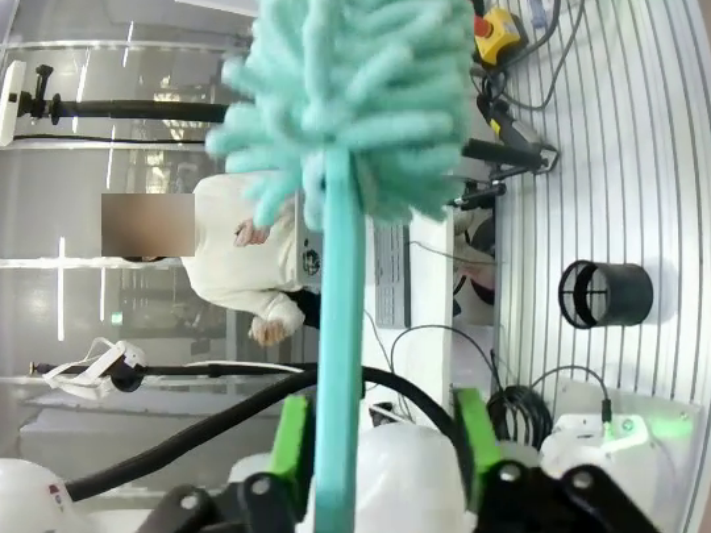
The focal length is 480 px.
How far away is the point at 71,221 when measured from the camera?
7.043 ft

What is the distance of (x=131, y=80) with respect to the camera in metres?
2.284

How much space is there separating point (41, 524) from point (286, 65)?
383mm

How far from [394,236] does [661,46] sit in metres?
0.596

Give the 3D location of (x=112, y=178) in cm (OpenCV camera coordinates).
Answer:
(-129.0, -47.9, 226.8)

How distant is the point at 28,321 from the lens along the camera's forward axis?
6.695ft

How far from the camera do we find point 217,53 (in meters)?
2.480

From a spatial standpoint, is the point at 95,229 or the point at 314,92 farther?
the point at 95,229

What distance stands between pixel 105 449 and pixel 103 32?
7.625ft

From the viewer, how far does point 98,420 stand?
2.228 meters

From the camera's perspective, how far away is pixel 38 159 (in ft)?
6.797

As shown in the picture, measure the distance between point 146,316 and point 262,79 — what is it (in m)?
2.461

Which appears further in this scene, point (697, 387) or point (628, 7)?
point (628, 7)

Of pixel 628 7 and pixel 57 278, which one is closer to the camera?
pixel 628 7

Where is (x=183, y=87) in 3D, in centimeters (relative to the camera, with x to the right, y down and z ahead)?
(-96.0, -101.0, 241.1)

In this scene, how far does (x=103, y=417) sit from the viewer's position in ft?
7.358

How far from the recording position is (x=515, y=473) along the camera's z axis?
10.0cm
